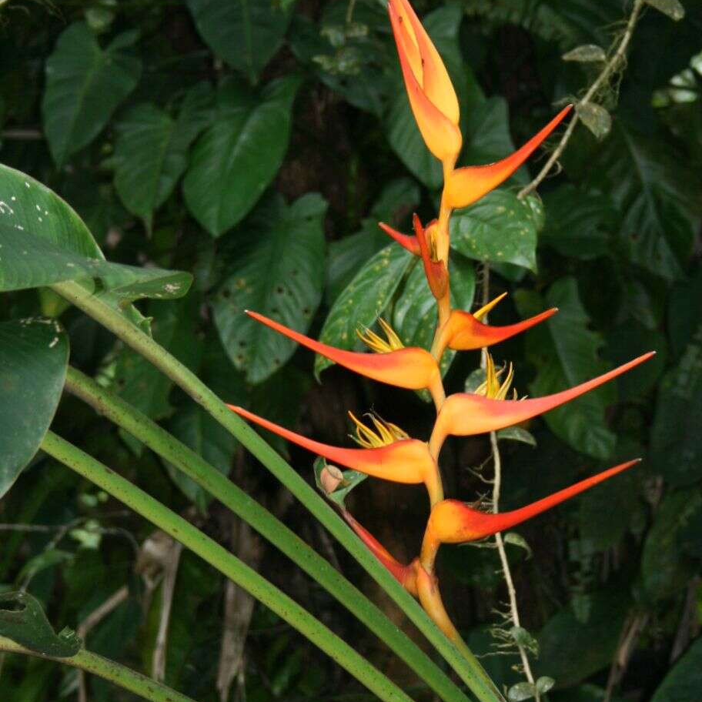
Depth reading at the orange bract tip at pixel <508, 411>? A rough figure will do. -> That's 1.1 m.
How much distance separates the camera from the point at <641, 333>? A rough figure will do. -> It's about 1.9 m away.
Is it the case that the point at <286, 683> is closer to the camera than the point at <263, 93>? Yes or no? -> No
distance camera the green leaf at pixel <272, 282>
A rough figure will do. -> Close to 1.8 m.
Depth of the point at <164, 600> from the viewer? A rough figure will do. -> Depth: 2.0 m.
